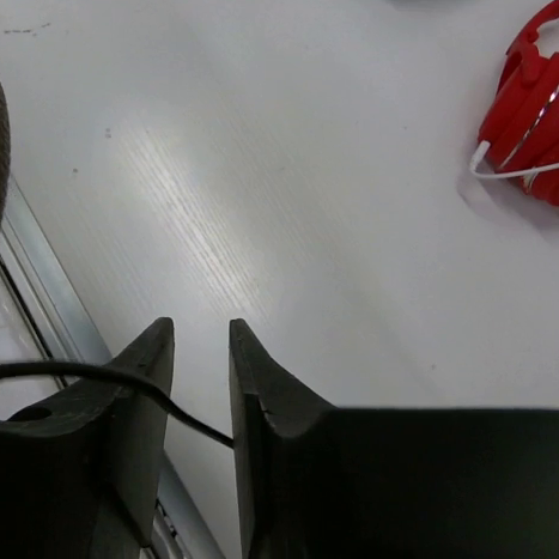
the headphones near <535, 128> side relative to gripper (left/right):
Right.
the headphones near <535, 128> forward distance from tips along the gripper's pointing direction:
7.3 in.
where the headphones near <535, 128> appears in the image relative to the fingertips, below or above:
Above.
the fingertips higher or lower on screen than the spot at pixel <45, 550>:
Higher.
